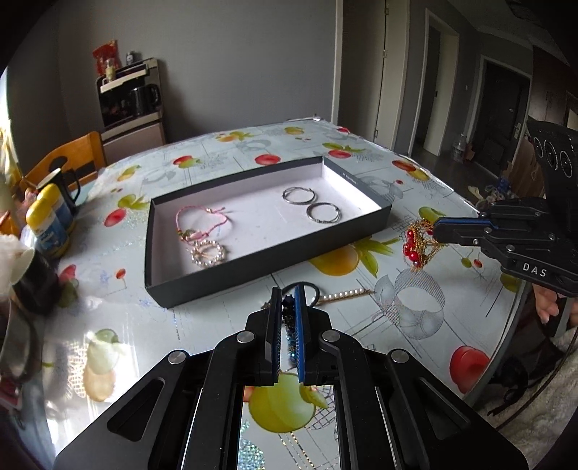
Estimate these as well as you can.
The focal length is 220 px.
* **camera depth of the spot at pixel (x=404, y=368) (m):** 0.058
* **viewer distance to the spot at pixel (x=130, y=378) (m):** 0.139
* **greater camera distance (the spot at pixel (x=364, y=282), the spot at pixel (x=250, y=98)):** spot at pixel (x=250, y=98)
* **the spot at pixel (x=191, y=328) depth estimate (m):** 0.187
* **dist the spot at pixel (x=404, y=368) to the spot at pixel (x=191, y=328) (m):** 0.190
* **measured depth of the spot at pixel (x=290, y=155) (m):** 0.469
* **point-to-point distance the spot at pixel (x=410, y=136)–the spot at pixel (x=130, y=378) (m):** 2.921
